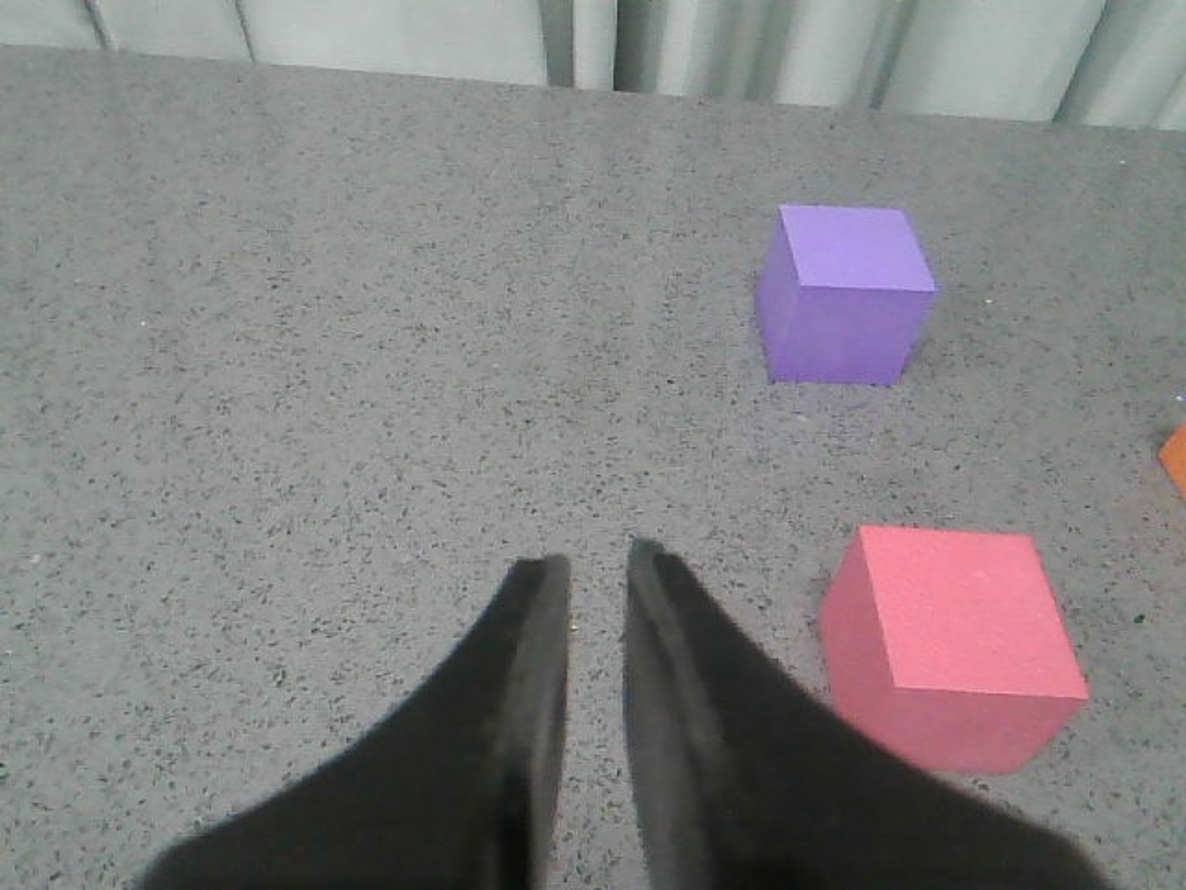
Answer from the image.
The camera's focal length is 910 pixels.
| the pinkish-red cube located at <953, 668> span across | 0.084 m |
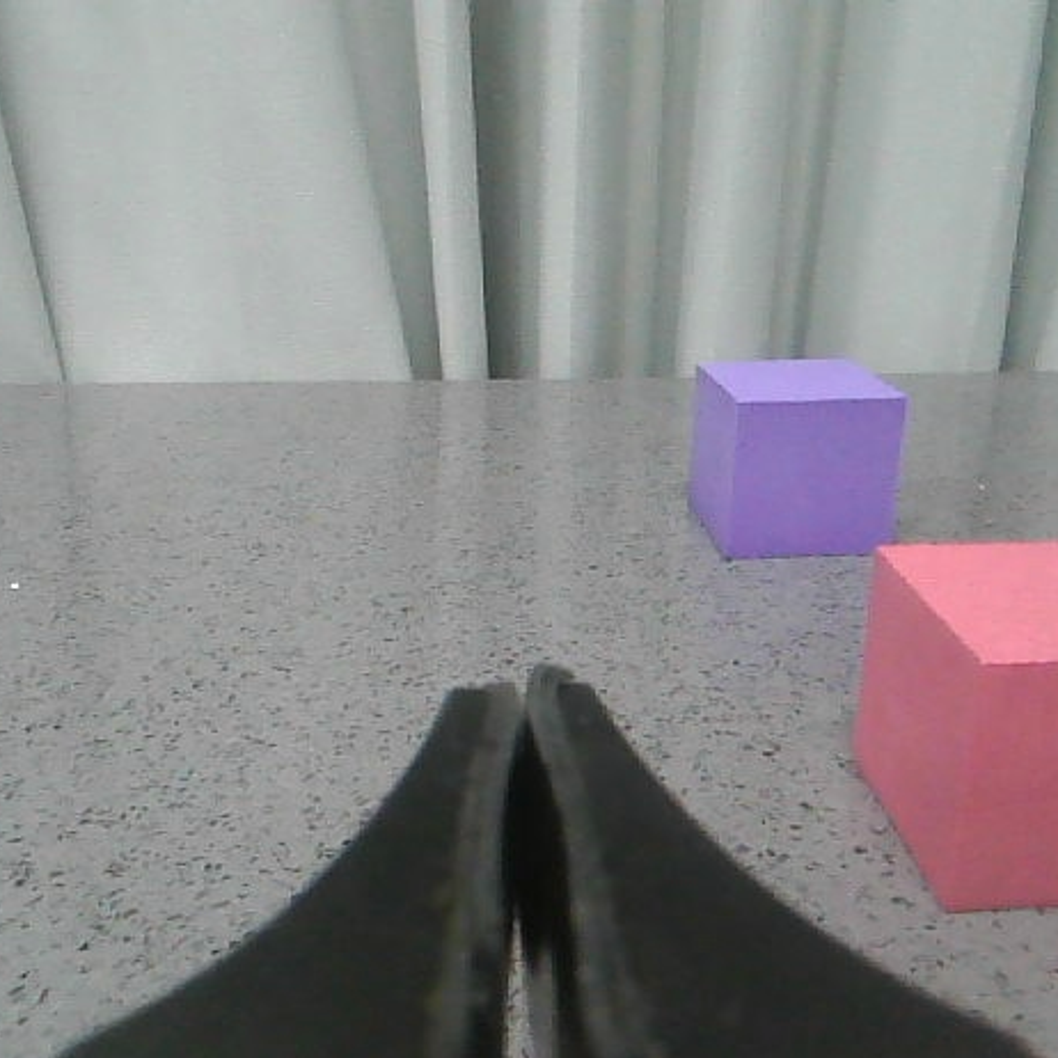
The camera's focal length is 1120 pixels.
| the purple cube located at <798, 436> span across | 0.079 m |
